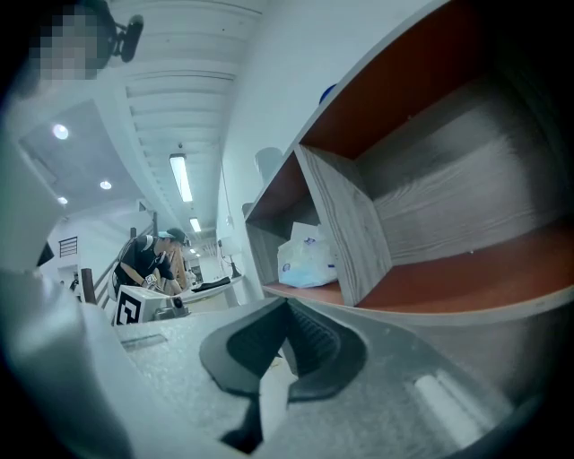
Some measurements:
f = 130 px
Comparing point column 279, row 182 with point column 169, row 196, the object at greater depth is point column 169, row 196.
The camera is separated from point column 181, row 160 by 1.33 m.
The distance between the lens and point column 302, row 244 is 0.27 m.
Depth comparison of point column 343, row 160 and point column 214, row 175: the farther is point column 214, row 175.
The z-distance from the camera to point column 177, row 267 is 2.87 m.
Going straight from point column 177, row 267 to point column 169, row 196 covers 1.82 m.
